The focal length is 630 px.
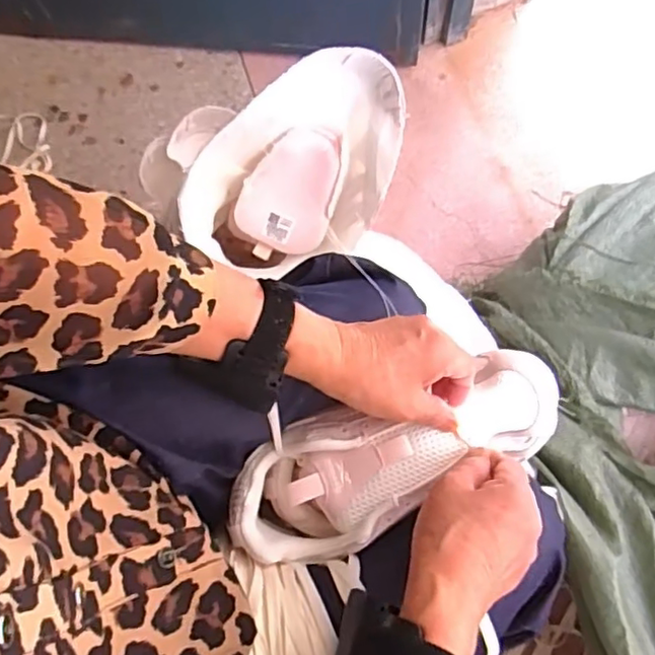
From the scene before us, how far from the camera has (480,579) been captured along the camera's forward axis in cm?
34.2

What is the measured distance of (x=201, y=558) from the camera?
37.4cm

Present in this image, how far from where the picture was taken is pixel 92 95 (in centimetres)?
107.0

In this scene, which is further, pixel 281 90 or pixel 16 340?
pixel 281 90

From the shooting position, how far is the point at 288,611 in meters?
0.403

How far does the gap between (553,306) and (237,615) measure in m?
0.538

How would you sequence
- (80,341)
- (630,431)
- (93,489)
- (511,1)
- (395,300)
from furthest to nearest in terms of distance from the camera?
(511,1), (630,431), (395,300), (93,489), (80,341)

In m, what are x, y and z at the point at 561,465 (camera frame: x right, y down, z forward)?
(0.239, 0.141, 0.642)

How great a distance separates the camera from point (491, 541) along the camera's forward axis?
350 mm

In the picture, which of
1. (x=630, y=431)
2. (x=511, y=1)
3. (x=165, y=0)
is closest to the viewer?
(x=630, y=431)

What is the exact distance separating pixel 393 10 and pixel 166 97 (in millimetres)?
404

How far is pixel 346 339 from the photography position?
382 mm

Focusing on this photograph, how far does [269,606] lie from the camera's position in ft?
1.331

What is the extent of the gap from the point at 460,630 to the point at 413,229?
70.0 centimetres

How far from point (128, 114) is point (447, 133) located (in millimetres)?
541

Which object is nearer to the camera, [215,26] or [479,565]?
[479,565]

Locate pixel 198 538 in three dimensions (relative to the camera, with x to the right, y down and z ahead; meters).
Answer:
(-0.078, 0.128, 0.380)

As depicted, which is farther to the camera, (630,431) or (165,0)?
(165,0)

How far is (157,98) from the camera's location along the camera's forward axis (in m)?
1.069

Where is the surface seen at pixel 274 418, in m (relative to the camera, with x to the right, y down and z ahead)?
(-0.037, 0.063, 0.435)

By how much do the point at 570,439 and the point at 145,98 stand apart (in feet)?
2.823

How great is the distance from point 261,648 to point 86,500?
15.0 centimetres

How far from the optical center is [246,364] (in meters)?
0.360
